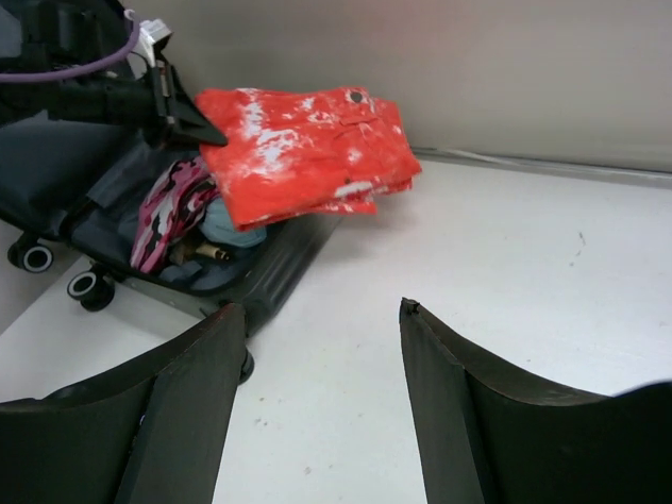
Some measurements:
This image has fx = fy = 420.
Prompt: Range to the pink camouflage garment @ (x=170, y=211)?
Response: 24.5 inches

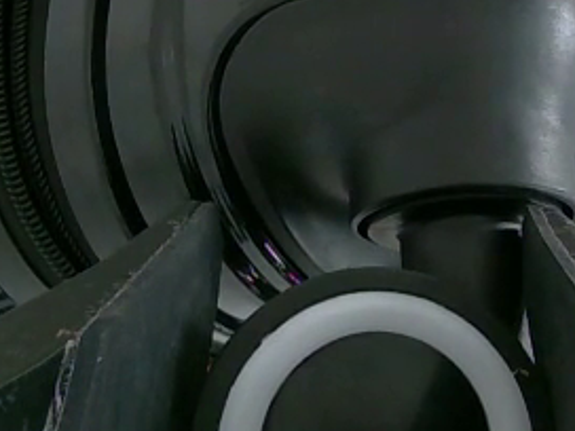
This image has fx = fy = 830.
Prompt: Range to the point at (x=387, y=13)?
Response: 5.6 inches

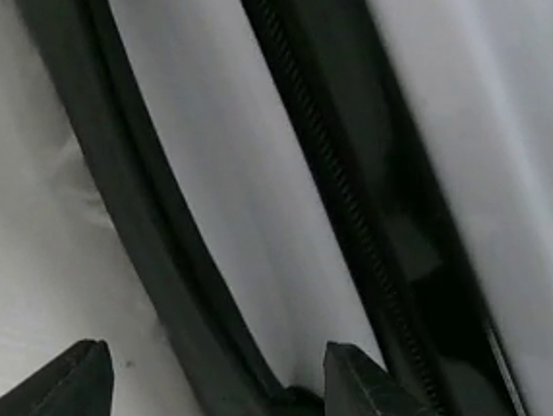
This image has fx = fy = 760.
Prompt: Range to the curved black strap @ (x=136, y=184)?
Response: 7.4 inches

